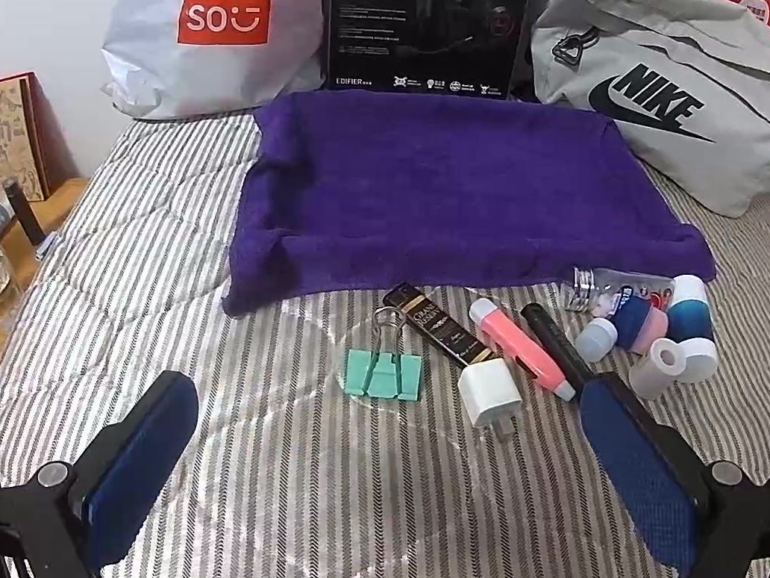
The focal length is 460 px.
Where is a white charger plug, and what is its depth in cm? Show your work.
Pixel: (489, 392)
Edge pixels: (463, 408), (518, 390)
Size in the image = sqrt((518 - 463)^2 + (408 - 390)^2) = 58 px
Physical size: about 3.1 cm
Depth = focal length * physical size / size in the image = 460 * 3.1 / 58 = 24.6 cm
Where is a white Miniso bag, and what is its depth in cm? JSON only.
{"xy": [219, 17], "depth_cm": 35.8}
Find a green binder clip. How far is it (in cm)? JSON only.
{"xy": [385, 373], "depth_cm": 25.4}
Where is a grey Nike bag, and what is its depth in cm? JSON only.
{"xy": [689, 99], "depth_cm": 37.3}
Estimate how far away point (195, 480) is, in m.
0.20
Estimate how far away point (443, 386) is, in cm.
26.0
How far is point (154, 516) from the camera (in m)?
0.18
